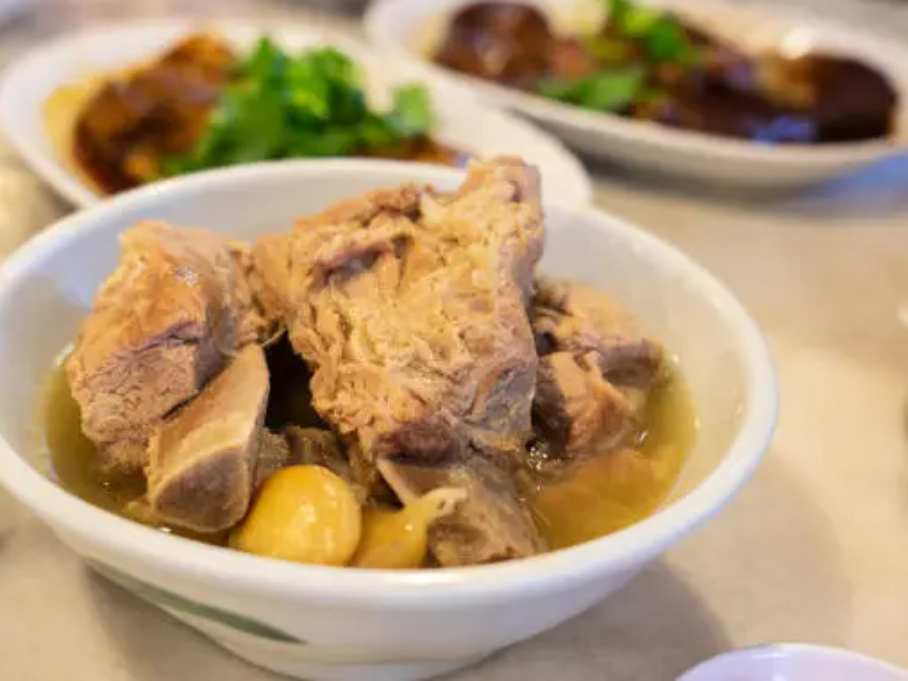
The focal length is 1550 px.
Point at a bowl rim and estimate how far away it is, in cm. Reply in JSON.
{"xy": [310, 574], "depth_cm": 26.7}
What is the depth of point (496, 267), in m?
0.312
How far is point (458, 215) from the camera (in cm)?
33.1
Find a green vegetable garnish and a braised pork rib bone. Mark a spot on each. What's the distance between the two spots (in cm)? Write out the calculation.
Green vegetable garnish: pixel (299, 113), depth ≈ 49.1 cm
Braised pork rib bone: pixel (417, 313), depth ≈ 31.1 cm
Difference across the image ≈ 7.1 cm
Depth difference = 49.1 - 31.1 = 18.0 cm
Total distance = √(difference across the image² + depth difference²) = √(7.1² + 18.0²) = 19.3 cm
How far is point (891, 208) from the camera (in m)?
0.541
